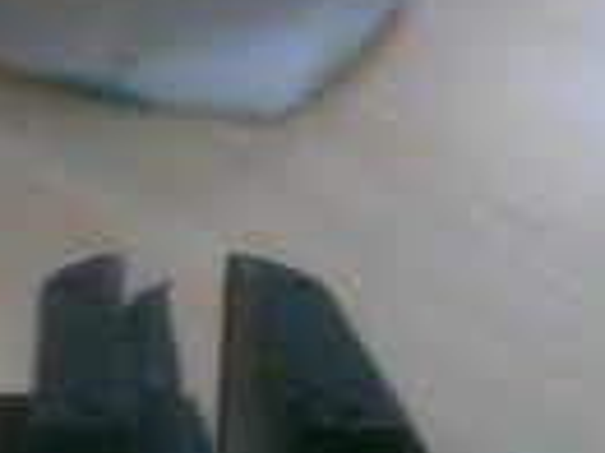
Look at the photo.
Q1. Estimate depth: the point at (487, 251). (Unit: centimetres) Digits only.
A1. 22

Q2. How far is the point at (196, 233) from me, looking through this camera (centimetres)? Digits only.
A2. 21

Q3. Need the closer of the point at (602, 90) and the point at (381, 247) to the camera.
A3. point at (381, 247)

